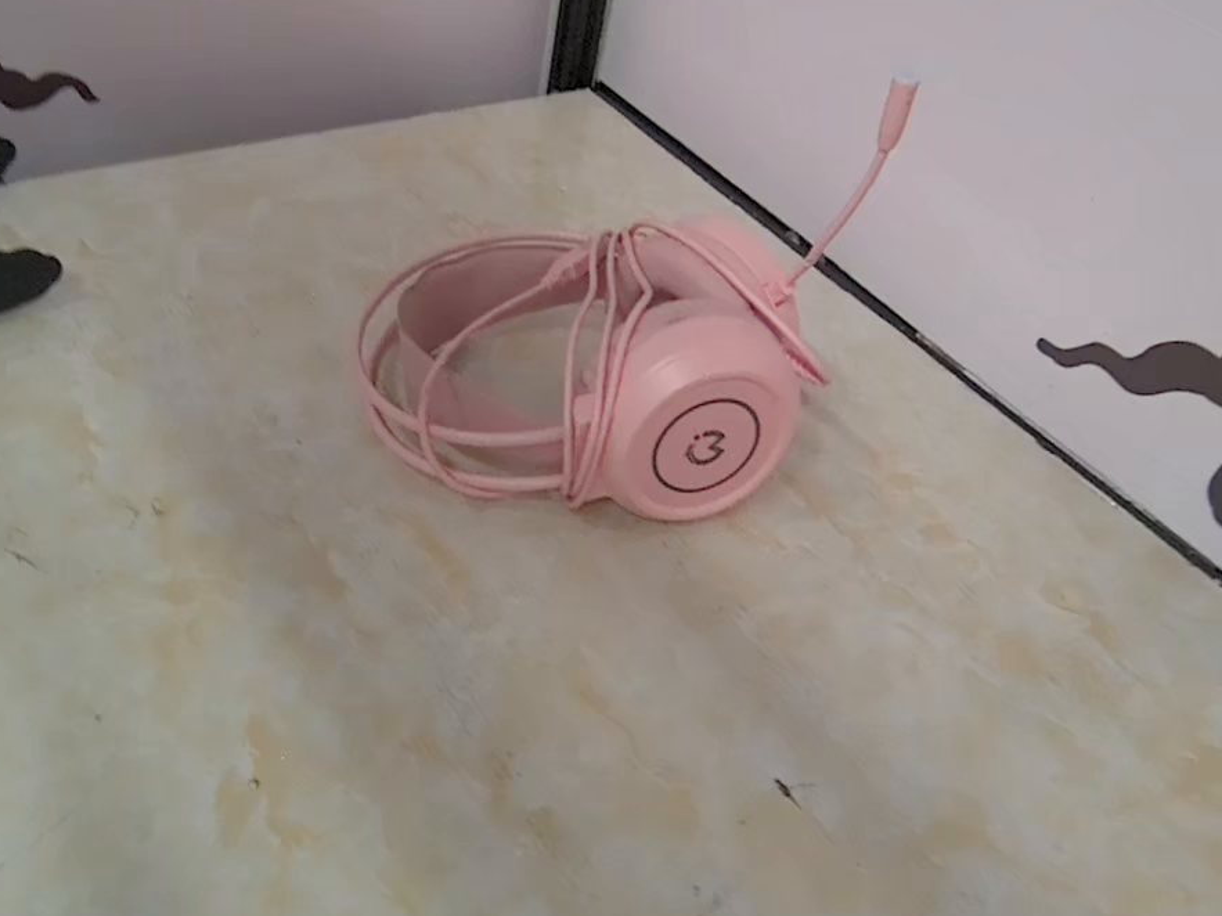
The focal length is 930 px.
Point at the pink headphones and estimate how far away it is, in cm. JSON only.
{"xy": [673, 435], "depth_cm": 41.4}
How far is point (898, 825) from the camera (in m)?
0.37
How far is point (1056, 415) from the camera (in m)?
0.58
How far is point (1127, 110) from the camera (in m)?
0.51
